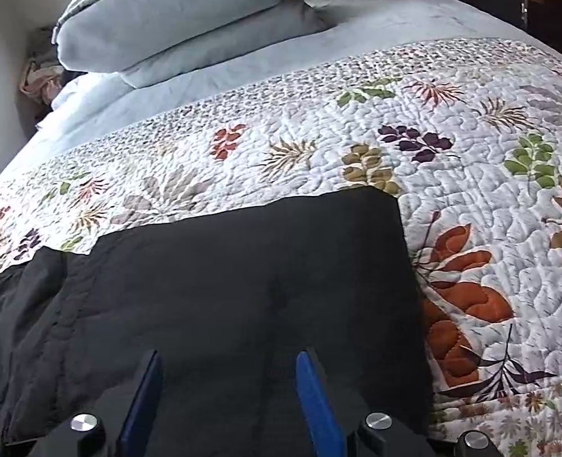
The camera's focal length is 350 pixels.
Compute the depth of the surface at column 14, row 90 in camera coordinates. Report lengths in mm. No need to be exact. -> 1556 millimeters.
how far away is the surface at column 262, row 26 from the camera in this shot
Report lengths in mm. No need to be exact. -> It's roughly 856 millimeters from the lens.
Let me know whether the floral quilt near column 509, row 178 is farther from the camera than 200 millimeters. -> yep
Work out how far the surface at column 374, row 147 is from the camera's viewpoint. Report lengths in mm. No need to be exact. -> Depth: 371 millimeters.
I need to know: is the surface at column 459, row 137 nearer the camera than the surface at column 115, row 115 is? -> yep
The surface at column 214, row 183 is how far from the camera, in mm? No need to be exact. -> Its depth is about 441 millimeters.
